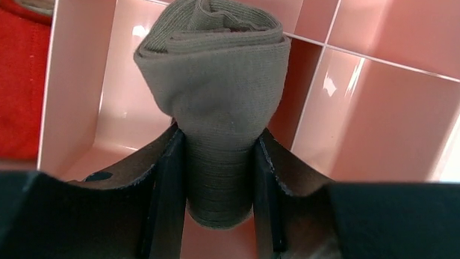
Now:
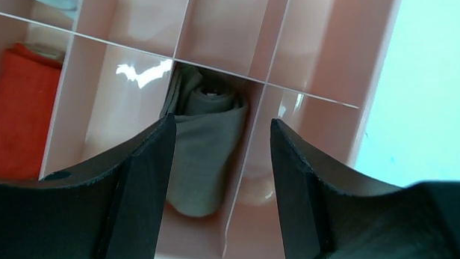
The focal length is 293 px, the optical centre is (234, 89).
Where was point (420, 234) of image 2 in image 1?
on the gripper
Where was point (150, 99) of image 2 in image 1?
hidden
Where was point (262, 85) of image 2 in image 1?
[319, 47]
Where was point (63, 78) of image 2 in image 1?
[52, 38]
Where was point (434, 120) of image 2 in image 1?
out of view
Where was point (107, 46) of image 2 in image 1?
out of view
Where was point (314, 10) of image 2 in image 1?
out of view
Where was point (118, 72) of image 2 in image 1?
[132, 30]
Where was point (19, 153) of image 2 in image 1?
[18, 129]
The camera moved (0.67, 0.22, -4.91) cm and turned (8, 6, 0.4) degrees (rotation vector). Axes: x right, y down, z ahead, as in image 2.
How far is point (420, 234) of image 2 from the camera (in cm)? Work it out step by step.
Match in image 1: it moves with the camera, so can't triangulate
Depth: about 3.5 cm
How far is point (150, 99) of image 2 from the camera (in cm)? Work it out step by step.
Match in image 1: hidden, so can't triangulate
Depth: about 24.1 cm
